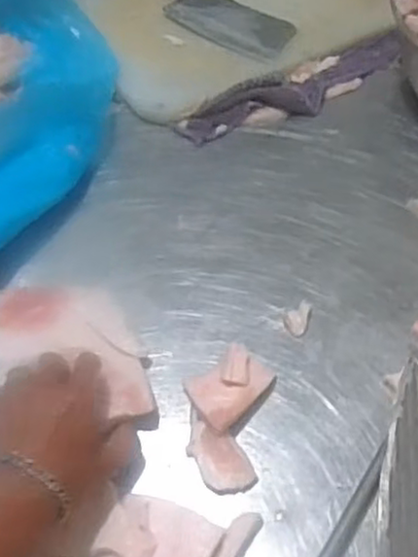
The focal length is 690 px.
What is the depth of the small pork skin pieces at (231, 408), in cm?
56.3
